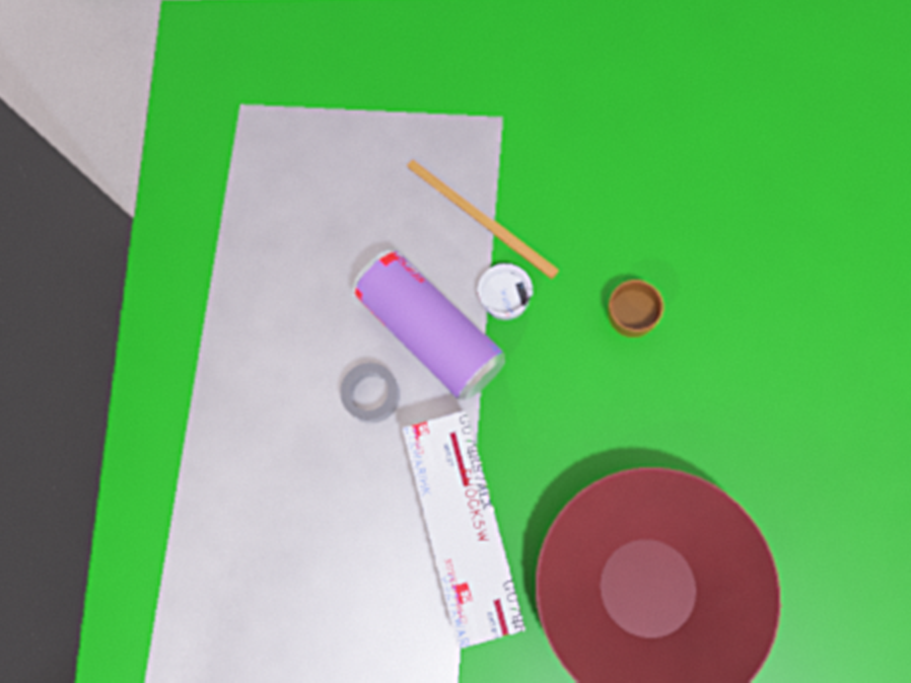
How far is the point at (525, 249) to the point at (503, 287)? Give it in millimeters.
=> 39
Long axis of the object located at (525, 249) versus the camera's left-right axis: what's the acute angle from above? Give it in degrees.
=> 40
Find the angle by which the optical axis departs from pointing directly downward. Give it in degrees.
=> 15
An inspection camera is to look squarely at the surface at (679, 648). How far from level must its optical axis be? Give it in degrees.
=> 49
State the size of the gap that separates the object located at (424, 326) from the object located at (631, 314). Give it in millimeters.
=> 94
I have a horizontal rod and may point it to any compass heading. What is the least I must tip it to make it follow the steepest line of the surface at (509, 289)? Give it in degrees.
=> 1
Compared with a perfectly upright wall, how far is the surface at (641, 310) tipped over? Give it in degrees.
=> 89
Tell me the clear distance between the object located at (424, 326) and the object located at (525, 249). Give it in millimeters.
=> 73
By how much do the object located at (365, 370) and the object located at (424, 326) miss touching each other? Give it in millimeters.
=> 23
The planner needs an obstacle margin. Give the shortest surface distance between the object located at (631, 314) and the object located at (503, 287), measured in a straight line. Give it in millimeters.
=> 65
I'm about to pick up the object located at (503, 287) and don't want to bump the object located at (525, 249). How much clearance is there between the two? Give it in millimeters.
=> 16
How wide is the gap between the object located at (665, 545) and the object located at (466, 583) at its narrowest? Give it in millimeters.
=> 13
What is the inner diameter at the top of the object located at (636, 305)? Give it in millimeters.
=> 41
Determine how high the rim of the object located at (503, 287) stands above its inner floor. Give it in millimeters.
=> 14
